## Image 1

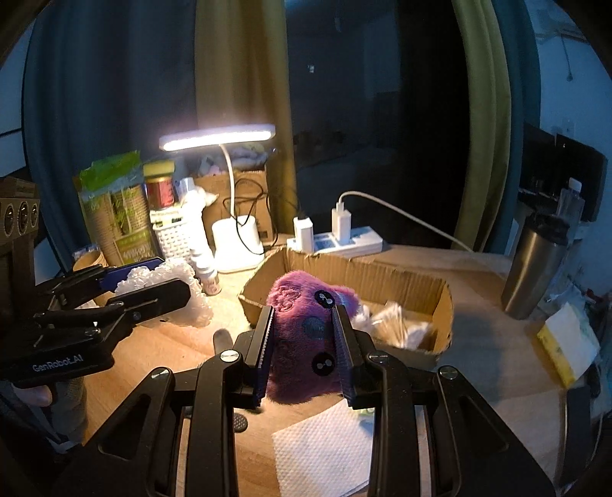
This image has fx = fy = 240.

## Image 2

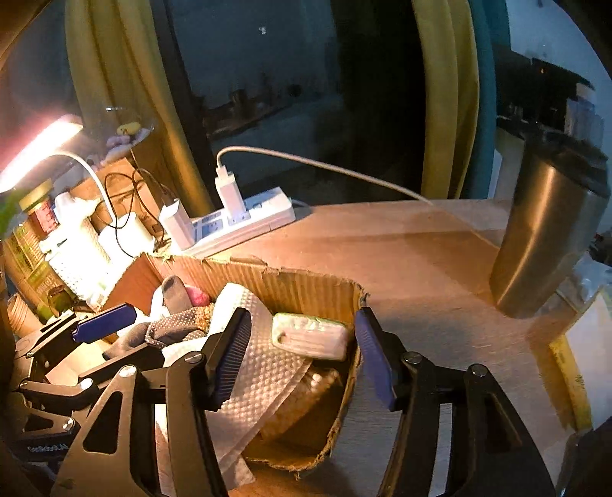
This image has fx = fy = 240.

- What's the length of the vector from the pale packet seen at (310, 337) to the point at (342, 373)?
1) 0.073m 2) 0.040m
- 2
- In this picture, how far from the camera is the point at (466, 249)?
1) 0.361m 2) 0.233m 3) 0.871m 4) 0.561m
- 2
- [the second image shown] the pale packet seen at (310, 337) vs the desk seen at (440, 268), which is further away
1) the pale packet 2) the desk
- 2
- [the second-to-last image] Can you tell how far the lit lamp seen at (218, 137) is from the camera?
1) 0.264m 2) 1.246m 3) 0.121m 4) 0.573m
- 1
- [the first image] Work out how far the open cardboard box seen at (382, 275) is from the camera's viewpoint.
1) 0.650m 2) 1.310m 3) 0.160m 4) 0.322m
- 4
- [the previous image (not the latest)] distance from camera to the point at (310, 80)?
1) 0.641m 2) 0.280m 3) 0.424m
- 1
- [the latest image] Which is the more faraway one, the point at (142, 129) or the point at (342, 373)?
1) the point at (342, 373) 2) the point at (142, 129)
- 2
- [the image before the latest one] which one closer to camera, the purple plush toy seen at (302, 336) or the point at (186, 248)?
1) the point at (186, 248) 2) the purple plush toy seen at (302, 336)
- 2
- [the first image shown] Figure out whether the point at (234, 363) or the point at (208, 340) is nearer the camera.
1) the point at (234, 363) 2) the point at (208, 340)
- 1
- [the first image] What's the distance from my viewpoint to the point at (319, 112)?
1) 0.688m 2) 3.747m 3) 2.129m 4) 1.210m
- 1
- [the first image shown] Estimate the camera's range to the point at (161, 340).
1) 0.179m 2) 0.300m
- 2
